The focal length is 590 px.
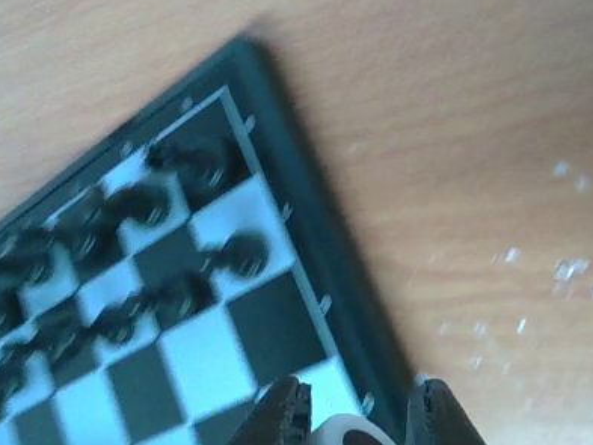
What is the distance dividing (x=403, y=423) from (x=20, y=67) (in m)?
0.233

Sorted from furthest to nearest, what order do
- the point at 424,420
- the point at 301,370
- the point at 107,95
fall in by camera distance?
the point at 107,95 → the point at 301,370 → the point at 424,420

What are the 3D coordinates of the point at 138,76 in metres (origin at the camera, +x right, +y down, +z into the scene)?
(-0.063, -0.059, 0.242)

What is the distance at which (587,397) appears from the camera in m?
0.156

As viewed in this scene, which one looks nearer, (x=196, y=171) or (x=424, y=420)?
(x=424, y=420)

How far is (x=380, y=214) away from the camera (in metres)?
0.187

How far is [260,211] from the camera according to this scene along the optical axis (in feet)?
0.631

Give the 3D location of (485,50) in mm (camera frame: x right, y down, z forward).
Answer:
(56, -51, 168)

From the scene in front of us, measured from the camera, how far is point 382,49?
186mm

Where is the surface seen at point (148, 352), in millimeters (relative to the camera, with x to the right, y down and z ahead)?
(-52, 46, 219)

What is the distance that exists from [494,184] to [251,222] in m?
0.077

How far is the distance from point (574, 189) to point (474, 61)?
1.88 inches

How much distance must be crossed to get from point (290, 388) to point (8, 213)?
215 mm

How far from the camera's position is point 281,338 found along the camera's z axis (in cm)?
18.9

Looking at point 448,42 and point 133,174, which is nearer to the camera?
point 448,42

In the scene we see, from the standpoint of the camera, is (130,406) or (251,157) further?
(130,406)

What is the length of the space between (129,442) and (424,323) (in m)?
0.120

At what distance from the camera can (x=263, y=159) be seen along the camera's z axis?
0.192m

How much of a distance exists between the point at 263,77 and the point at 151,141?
5.1 cm

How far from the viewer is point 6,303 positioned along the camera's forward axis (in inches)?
10.10

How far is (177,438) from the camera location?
0.212 m

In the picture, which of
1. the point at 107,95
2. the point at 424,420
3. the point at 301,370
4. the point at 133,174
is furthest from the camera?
the point at 107,95

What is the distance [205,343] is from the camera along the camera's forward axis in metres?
0.205
